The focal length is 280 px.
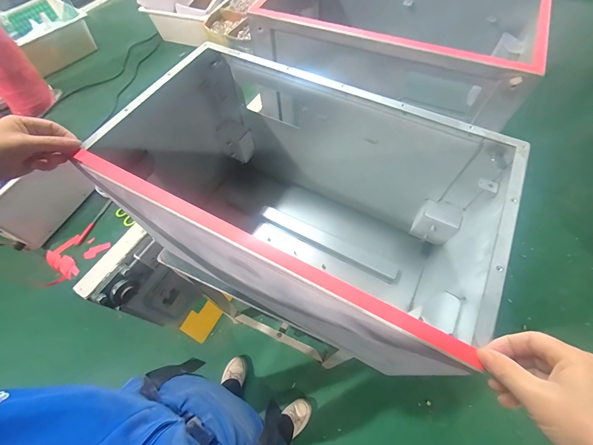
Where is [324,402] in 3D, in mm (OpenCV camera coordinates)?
(114, 724, 1120)

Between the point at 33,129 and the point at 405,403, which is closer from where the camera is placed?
the point at 33,129

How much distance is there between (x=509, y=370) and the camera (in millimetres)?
216

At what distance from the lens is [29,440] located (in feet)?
0.62

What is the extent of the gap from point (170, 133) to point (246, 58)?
0.21m

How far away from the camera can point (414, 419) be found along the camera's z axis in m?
1.08

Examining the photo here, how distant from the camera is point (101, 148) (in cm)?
40.5

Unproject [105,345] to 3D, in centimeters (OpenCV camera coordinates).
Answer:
(-83.9, 54.2, 122.7)

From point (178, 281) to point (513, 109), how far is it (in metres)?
0.90

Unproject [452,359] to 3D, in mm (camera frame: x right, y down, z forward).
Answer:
(138, 121, 246)

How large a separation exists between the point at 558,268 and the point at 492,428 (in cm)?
84.7

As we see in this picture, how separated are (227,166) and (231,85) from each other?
0.625 feet

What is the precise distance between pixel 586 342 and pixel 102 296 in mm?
1801

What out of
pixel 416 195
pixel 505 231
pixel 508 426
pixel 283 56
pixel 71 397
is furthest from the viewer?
pixel 508 426

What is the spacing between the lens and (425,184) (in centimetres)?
49.7

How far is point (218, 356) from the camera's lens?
1.22 meters

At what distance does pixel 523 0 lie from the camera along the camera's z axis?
614 mm

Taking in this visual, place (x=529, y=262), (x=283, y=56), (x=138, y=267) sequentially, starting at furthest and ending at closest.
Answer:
(x=529, y=262)
(x=138, y=267)
(x=283, y=56)

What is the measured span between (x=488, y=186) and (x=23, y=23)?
58.64 inches

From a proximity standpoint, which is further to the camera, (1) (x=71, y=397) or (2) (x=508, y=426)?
(2) (x=508, y=426)

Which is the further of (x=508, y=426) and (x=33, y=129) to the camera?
(x=508, y=426)

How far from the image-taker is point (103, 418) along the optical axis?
8.60 inches

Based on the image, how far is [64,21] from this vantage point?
100.8 centimetres
